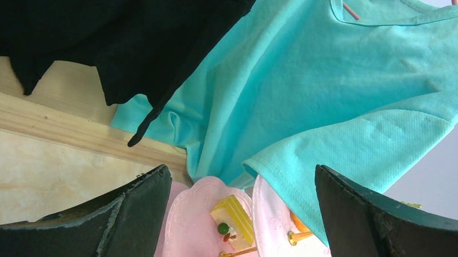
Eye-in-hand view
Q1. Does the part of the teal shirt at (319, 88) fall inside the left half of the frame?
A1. no

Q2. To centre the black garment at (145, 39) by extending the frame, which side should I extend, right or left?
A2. left

